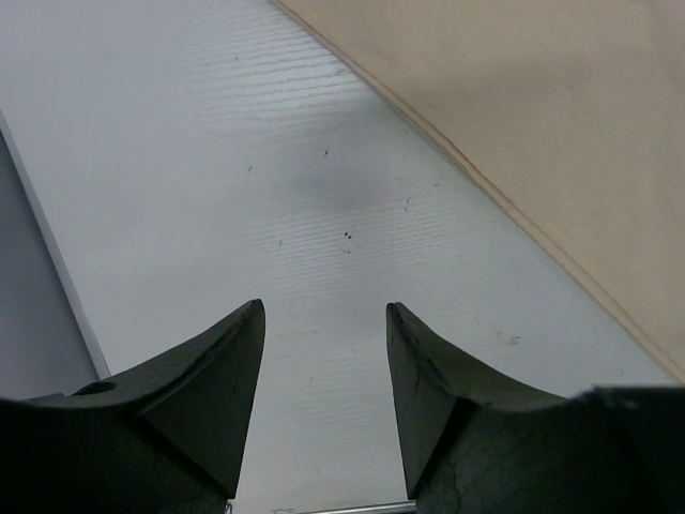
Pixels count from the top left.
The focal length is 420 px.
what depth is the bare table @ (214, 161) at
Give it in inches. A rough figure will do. approximately 10 in
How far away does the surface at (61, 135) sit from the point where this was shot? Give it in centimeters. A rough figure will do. approximately 24 cm
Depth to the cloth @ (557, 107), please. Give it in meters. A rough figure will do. approximately 0.23 m
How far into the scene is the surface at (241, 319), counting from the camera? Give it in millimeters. approximately 120 mm
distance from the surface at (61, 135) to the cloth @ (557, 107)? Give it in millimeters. approximately 284 mm
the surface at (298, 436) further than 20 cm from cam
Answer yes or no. yes
